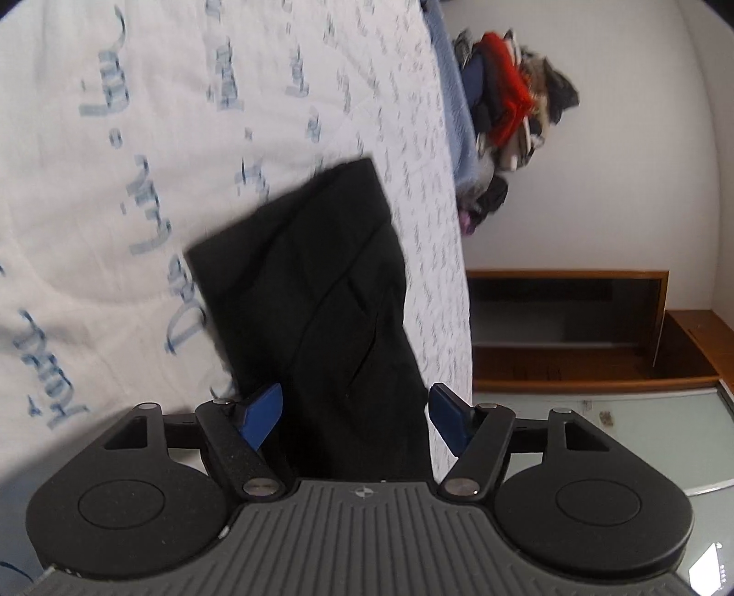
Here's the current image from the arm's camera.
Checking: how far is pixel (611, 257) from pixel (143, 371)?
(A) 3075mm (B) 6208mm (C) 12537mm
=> A
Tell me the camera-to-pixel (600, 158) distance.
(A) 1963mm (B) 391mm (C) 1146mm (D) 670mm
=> A
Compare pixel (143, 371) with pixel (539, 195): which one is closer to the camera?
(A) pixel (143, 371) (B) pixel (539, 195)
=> A
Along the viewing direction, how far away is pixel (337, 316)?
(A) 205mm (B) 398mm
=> A
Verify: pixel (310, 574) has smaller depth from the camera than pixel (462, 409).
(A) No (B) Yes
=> B
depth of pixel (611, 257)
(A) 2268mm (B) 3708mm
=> A
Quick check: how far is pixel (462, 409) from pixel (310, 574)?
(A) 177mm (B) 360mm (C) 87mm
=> C
